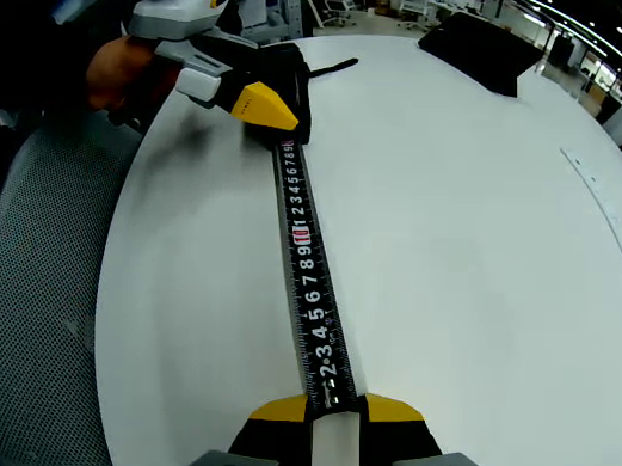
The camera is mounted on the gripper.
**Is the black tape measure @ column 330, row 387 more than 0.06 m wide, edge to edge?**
no

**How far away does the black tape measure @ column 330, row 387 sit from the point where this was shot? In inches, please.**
4.2 in

